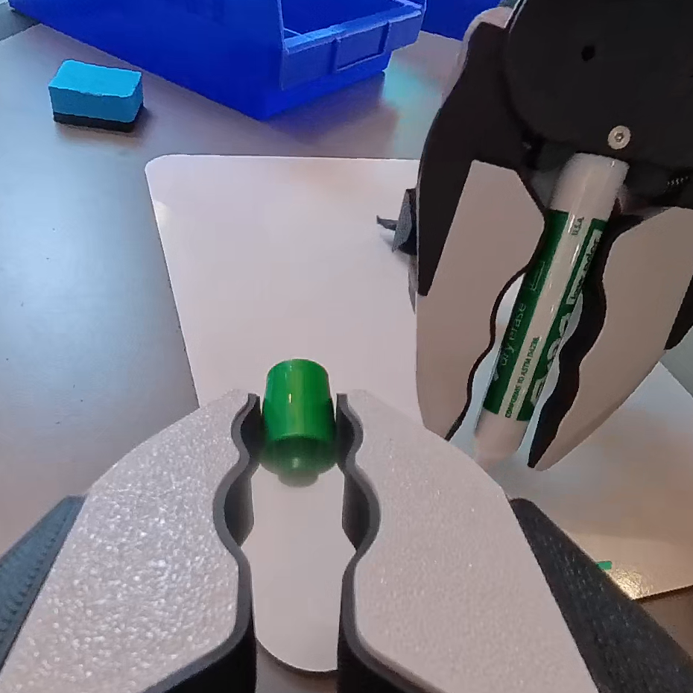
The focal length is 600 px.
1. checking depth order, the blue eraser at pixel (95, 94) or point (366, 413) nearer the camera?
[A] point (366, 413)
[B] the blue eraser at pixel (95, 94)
A
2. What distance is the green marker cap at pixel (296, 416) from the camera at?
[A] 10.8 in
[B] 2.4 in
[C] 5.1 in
C
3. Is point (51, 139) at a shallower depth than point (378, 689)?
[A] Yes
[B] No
B
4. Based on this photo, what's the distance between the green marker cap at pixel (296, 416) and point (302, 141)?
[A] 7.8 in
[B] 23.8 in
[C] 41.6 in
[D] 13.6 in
D
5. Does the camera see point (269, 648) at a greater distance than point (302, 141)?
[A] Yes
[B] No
B
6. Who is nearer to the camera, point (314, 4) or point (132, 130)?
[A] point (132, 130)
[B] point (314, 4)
A
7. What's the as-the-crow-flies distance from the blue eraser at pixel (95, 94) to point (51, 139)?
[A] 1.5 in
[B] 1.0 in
A
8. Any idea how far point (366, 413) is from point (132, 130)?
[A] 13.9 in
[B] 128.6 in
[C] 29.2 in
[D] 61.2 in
A
